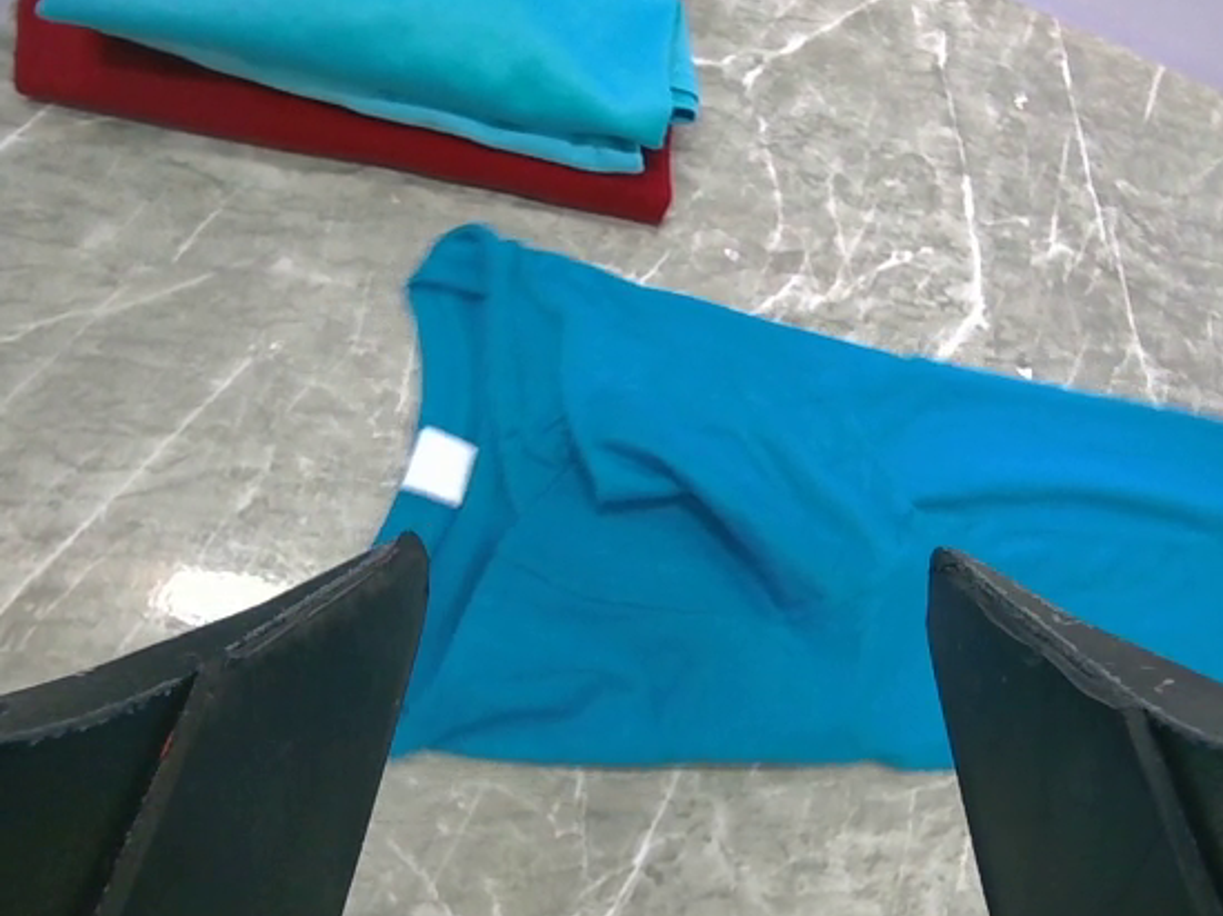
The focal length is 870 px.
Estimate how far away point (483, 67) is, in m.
0.341
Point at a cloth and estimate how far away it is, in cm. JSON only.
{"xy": [530, 38], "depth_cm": 34.5}
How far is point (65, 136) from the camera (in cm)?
34.7
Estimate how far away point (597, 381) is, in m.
0.383
